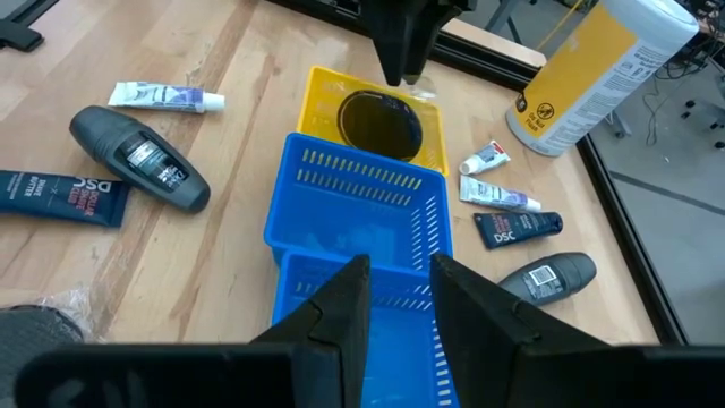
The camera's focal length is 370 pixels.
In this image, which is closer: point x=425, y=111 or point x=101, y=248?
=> Point x=101, y=248.
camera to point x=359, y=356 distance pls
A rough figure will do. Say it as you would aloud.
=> Three inches.
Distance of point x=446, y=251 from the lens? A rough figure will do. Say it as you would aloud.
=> Twelve inches.
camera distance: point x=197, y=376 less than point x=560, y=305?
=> Yes.
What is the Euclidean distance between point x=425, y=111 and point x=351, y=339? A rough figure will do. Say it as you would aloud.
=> Fifteen inches.
